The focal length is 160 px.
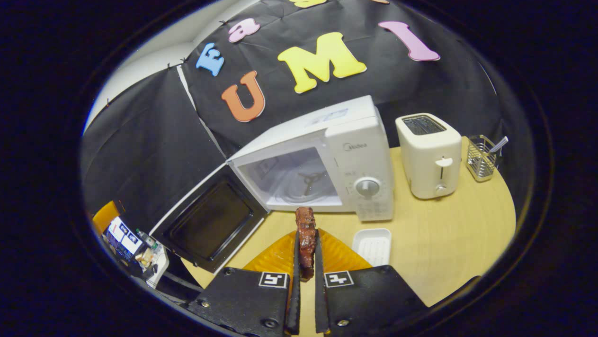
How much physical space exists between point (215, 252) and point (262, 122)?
0.782 metres

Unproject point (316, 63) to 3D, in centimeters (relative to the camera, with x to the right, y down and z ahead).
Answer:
(8.1, -55.9, 54.6)

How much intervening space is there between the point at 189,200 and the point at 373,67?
84.9 centimetres

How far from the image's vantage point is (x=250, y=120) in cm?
86.5

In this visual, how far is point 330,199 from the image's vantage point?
1.227 ft

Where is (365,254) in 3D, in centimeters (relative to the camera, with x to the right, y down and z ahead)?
(12.6, 18.5, 22.4)

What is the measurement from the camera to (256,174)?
0.481 meters

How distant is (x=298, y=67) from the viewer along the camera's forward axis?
585 millimetres

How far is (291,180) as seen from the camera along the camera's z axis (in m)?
0.541

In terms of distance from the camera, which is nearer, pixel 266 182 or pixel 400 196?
pixel 400 196

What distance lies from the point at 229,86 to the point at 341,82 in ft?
2.269

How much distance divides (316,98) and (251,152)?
49.0cm

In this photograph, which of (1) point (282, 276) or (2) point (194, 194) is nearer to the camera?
(1) point (282, 276)

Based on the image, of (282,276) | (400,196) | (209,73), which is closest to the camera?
(282,276)

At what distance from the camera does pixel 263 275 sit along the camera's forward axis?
0.060 metres

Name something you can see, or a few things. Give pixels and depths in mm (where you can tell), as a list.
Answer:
- white microwave oven (360, 159): 210 mm
- empty white rectangular tray (373, 244): 234 mm
- light wooden counter (446, 244)
- wire caddy (481, 156)
- cream toaster (429, 156): 207 mm

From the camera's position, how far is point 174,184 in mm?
818

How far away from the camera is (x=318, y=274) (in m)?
0.065
